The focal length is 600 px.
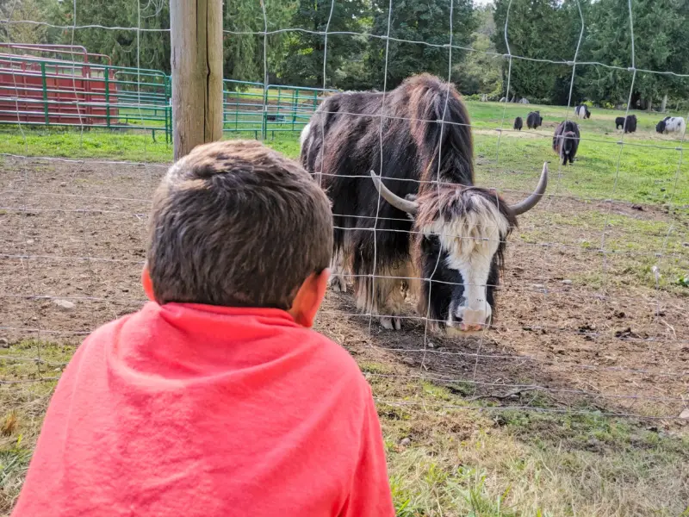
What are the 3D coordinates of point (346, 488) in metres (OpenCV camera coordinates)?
(0.00, 0.44, 1.14)

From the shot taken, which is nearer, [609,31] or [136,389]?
[136,389]

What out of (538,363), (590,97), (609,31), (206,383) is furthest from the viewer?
(590,97)

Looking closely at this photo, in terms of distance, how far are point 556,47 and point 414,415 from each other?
3.62 m

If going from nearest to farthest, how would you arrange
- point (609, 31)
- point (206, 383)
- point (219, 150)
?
point (206, 383) < point (219, 150) < point (609, 31)

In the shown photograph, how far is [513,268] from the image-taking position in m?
5.84

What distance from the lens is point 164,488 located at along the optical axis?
0.96m

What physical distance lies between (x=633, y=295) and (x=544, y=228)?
7.51ft

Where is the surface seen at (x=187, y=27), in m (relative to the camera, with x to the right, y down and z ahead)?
(-0.63, -0.93, 2.38)

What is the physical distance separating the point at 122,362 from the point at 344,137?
4.35m

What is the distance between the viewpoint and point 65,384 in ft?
3.87

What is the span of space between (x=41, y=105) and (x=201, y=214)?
1553cm

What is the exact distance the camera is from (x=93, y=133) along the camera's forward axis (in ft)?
44.3

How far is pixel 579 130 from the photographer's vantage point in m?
16.6

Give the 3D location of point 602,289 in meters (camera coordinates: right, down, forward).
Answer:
(2.33, 0.28, 5.37)

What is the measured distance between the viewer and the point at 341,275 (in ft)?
17.9

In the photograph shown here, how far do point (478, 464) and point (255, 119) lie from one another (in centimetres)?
1565

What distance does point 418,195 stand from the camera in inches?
170

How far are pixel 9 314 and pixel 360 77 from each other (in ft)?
16.0

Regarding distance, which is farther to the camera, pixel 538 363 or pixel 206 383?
pixel 538 363

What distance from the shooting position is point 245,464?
101 cm

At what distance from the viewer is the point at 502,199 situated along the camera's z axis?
149 inches

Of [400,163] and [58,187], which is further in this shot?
[58,187]
